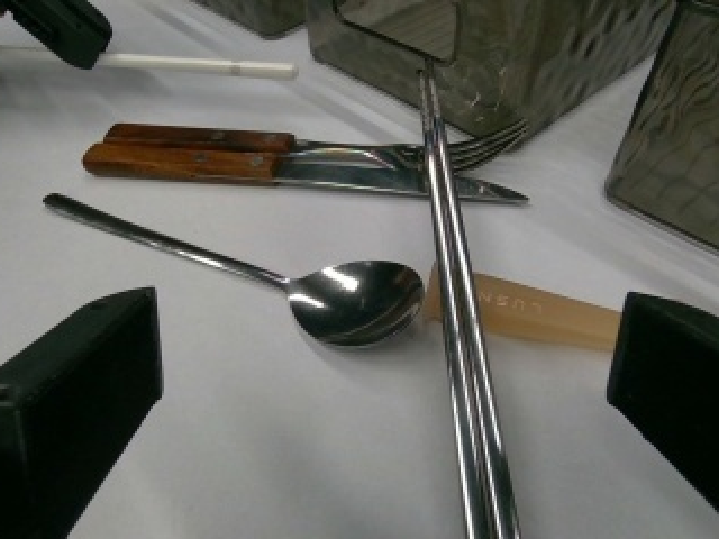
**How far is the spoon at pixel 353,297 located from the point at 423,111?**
roughly 9.0 centimetres

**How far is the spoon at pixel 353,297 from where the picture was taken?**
roughly 15.5 centimetres

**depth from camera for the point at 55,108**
roughly 28.0 centimetres

